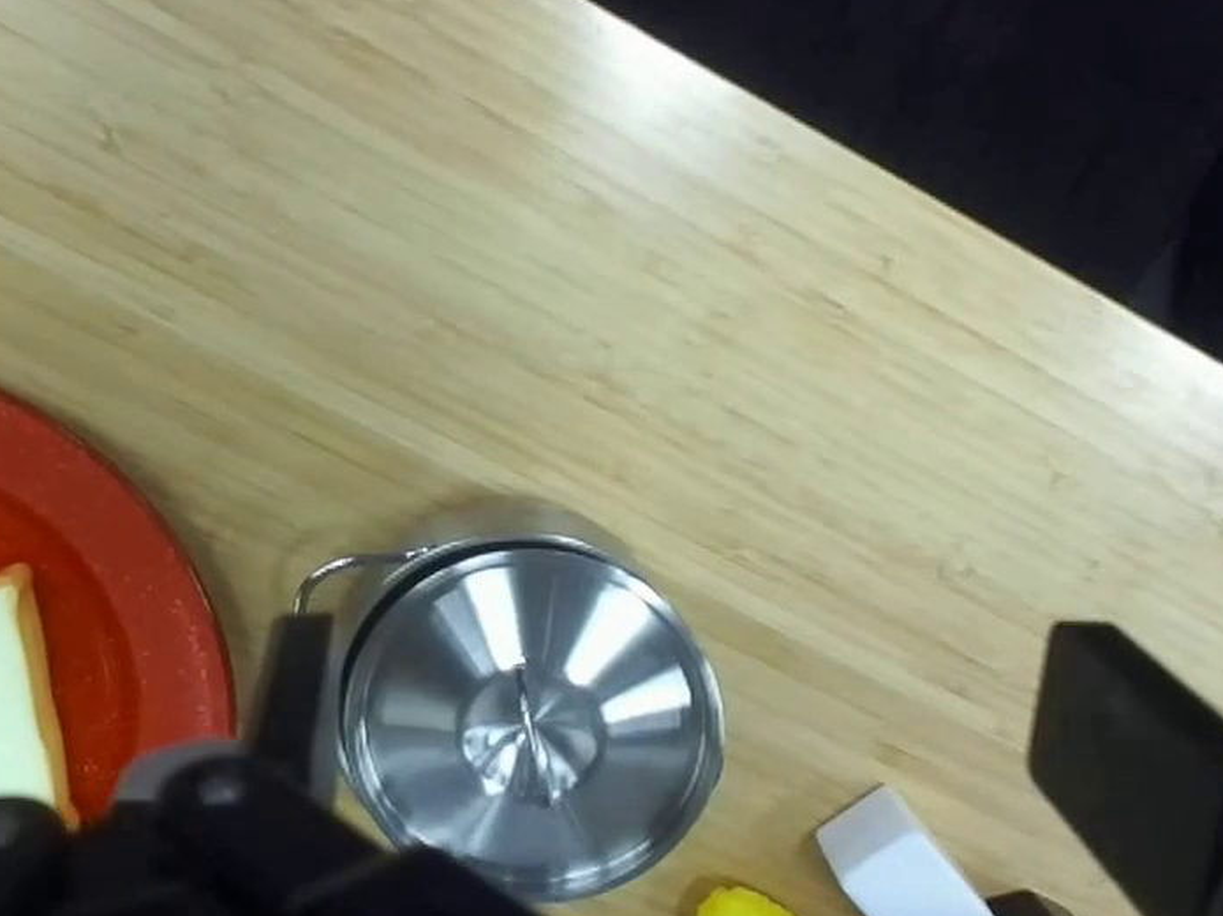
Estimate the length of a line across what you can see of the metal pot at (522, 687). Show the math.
Actual size: about 13.7 cm
Edge pixels: (438, 517), (601, 890)
Apparent size = sqrt((601 - 438)^2 + (890 - 517)^2) = 407 px
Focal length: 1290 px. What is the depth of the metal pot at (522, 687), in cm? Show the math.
Depth = focal length * actual size / apparent size = 1290 * 13.7 / 407 = 43.4 cm
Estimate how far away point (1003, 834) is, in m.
0.508
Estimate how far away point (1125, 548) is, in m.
0.468
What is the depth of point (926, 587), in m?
0.471
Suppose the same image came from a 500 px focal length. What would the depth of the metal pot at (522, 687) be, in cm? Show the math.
Depth = focal length * actual size / apparent size = 500 * 13.7 / 407 = 16.8 cm
